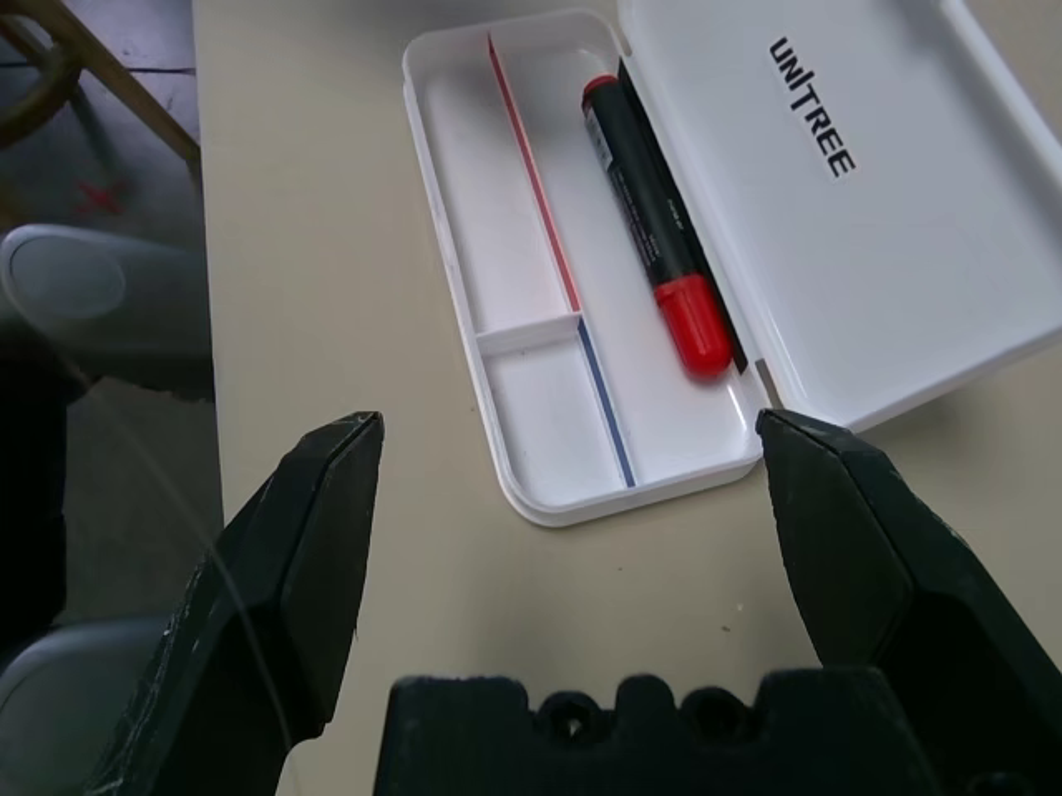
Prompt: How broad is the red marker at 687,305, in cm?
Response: My estimate is 1.8 cm.

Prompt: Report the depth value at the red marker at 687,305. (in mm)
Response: Its depth is about 216 mm.

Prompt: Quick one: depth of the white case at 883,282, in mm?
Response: The depth is 179 mm.

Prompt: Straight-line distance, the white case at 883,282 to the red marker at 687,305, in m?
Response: My estimate is 0.058 m.

